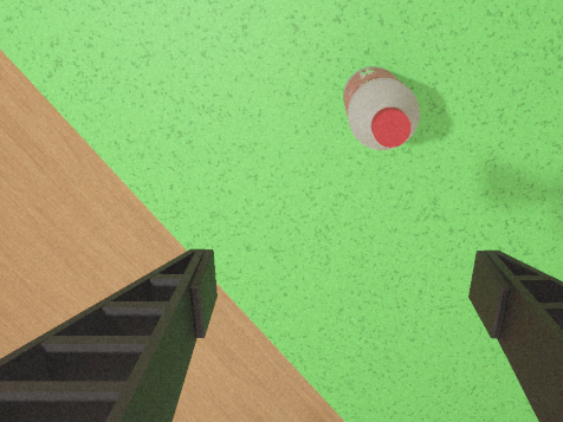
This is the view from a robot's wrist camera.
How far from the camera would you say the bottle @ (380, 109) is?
35.5 cm
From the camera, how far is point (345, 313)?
59.8 cm
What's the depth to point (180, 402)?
164.1 cm
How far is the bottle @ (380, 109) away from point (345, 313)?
32.7 cm
